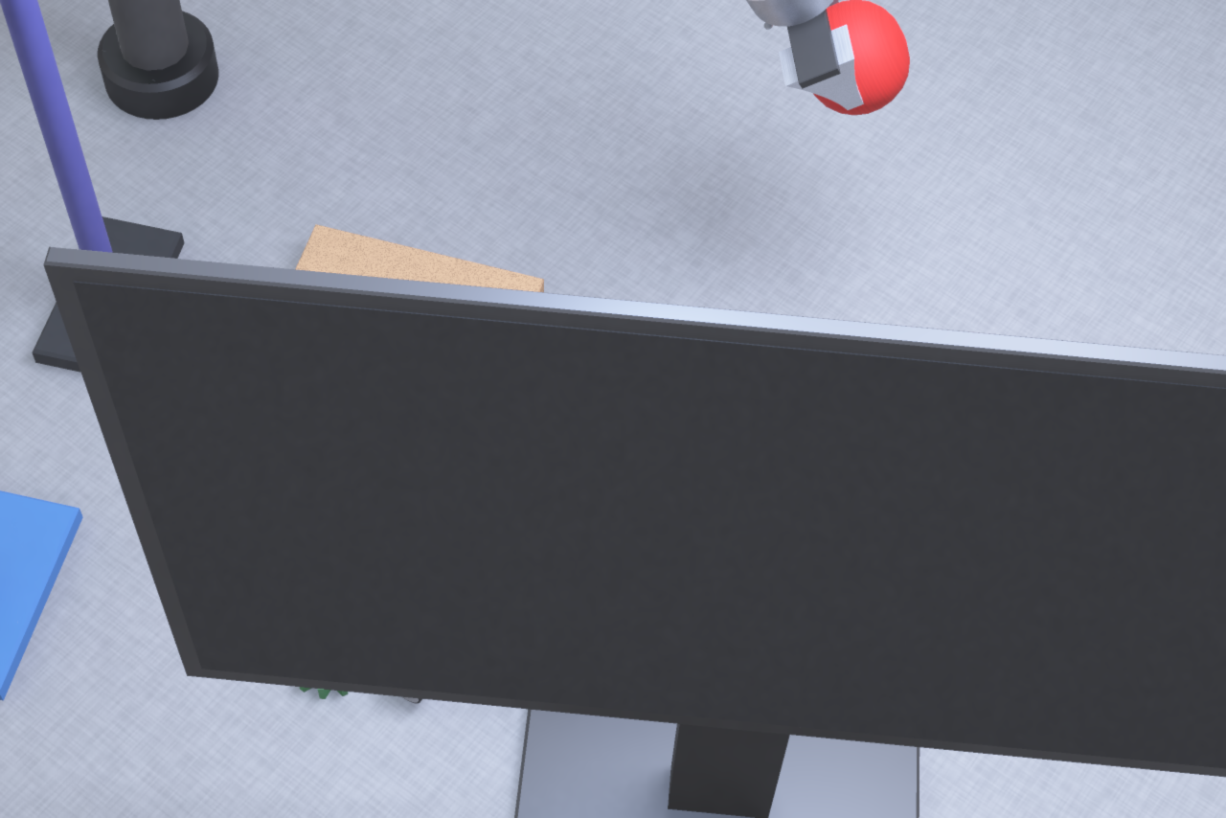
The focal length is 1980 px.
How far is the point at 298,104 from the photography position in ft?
4.459

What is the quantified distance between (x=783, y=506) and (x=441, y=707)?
39.9 cm

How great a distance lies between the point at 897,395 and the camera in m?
0.707

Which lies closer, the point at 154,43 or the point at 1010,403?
the point at 1010,403

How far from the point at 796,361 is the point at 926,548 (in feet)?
0.456

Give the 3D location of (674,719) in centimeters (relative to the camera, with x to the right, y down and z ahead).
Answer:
(3.0, 15.0, 95.9)

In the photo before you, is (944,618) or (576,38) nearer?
(944,618)

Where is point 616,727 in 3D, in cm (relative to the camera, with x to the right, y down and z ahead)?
(0.2, 17.8, 110.5)

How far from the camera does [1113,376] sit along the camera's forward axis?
68.7cm

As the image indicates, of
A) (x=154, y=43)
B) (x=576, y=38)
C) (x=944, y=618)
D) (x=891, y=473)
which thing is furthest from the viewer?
(x=576, y=38)

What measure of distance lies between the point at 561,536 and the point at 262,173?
0.590 metres

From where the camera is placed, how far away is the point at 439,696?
0.961 metres

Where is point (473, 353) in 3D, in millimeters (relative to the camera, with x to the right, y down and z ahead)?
(-50, -20, 710)

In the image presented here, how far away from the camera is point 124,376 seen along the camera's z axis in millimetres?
744

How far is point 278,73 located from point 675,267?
1.042 ft

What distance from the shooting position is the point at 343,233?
1.269 meters

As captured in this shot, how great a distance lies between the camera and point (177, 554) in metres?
0.860

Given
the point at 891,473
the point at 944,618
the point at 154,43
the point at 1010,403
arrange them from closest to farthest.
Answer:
the point at 1010,403 < the point at 891,473 < the point at 944,618 < the point at 154,43

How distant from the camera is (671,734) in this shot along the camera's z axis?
1.104 metres

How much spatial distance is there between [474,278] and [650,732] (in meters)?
0.321

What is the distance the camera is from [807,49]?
1.057 meters

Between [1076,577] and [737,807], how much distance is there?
12.82 inches

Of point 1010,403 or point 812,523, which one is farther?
point 812,523
